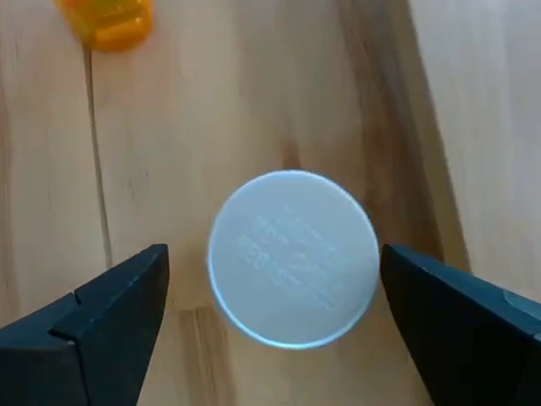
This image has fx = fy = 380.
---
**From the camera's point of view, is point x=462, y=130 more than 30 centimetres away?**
No

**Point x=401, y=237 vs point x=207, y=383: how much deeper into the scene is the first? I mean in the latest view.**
About 2.6 centimetres

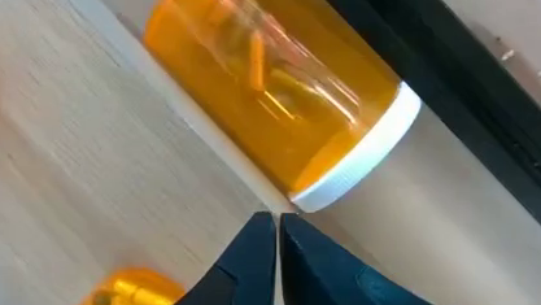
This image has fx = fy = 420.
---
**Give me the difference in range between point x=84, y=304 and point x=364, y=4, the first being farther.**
About 2.8 centimetres

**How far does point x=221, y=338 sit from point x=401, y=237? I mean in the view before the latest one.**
About 9.1 centimetres

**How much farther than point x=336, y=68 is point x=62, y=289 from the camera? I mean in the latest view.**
About 2.7 centimetres

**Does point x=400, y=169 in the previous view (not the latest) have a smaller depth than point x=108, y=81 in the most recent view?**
No

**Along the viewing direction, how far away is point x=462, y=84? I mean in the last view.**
About 11.7 centimetres

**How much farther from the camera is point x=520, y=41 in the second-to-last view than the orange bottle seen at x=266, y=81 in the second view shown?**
2.7 centimetres

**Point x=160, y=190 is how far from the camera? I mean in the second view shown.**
About 13.2 centimetres

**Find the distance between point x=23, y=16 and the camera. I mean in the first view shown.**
About 15.5 centimetres

